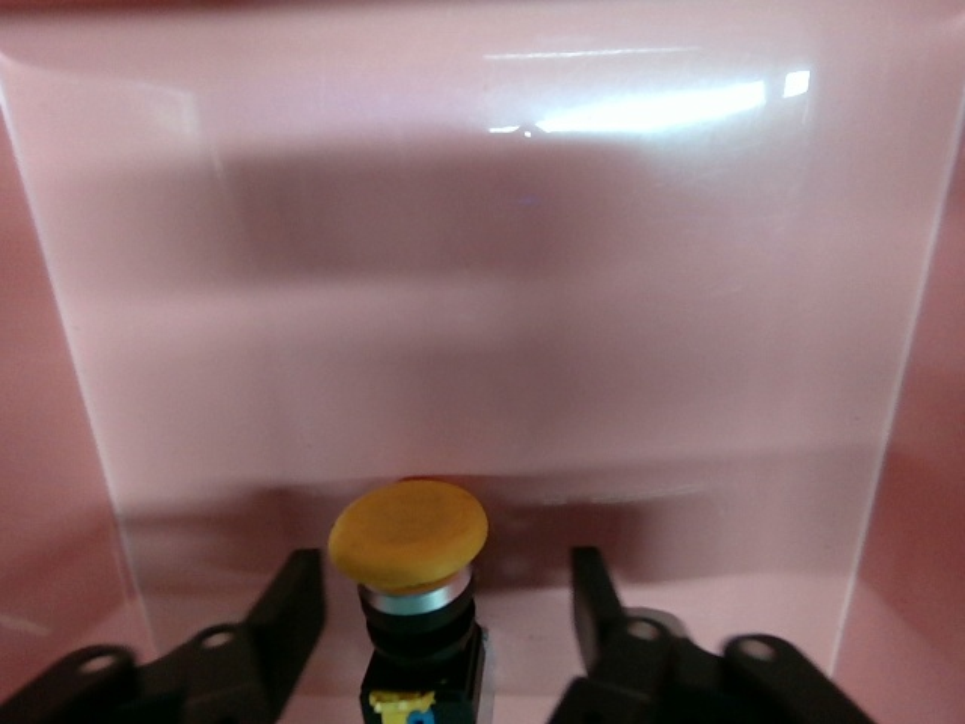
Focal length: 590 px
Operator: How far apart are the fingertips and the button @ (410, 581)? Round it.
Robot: 3 cm
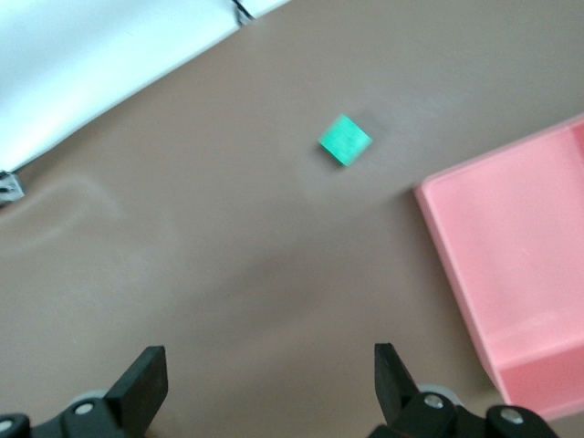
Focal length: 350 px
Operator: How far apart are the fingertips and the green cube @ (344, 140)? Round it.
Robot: 35 cm
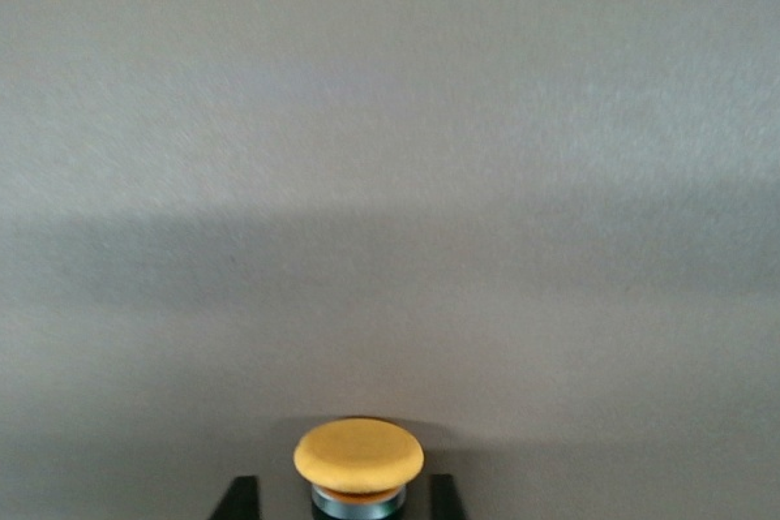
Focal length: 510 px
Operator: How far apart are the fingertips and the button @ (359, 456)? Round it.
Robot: 3 cm
